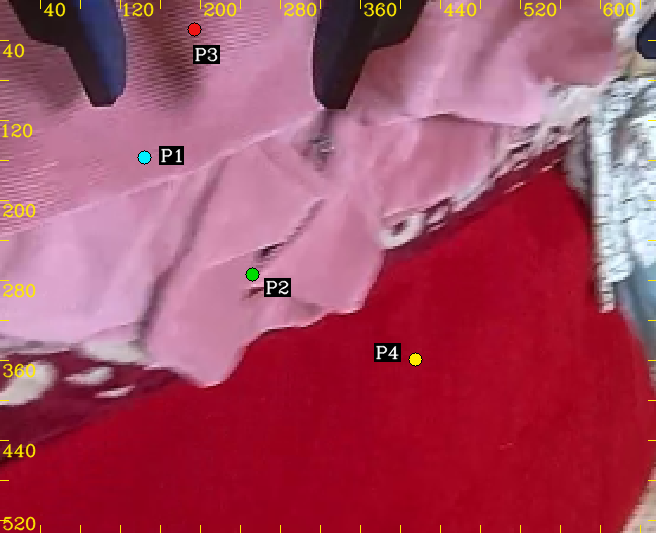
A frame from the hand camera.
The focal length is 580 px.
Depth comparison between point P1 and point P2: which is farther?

point P2

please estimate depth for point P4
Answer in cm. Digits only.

53.6

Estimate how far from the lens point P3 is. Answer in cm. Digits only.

14.2

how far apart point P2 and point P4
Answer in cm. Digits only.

31.1

